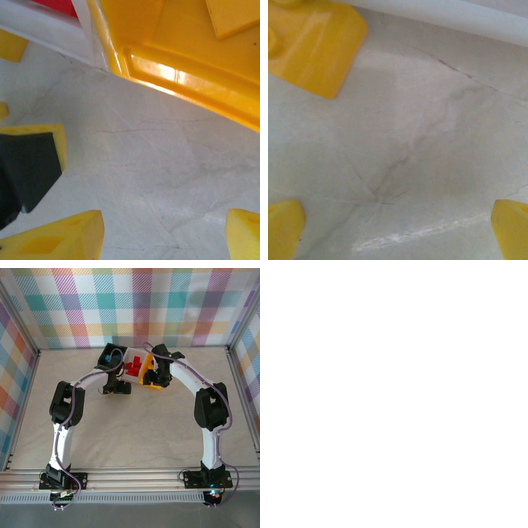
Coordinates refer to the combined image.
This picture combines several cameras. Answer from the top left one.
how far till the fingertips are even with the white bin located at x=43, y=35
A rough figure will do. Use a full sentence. In the gripper's forward direction, the gap from the tips to the white bin located at x=43, y=35 measures 10 cm.
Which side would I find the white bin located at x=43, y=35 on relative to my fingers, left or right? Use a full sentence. The white bin located at x=43, y=35 is positioned to the gripper's left.
